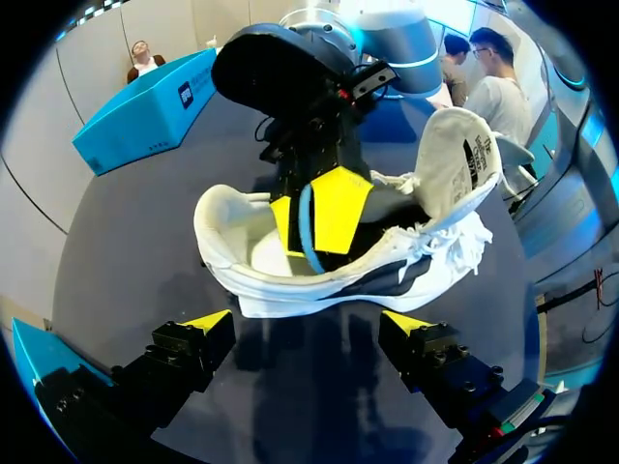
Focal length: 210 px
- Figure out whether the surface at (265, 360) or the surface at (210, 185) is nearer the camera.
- the surface at (265, 360)
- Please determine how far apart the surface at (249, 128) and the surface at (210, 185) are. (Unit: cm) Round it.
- ~15cm
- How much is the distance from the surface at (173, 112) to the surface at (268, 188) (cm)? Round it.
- ~26cm
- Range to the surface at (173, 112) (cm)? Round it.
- ~27cm
